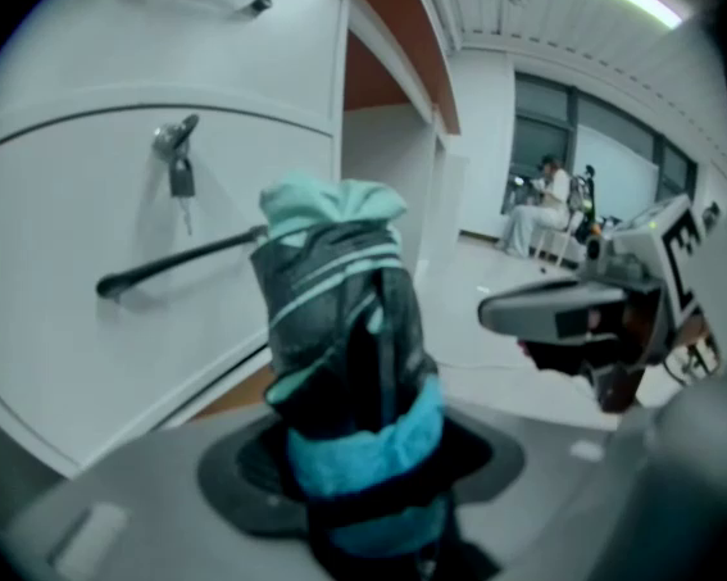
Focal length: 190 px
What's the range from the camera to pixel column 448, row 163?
117.2 cm.
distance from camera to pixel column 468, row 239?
220.9 cm.
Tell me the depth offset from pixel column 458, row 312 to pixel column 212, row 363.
-59.3 cm.
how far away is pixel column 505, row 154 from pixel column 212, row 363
293.7 cm.
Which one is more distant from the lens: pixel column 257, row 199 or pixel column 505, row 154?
Pixel column 505, row 154.
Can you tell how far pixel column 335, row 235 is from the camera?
8.1 cm.
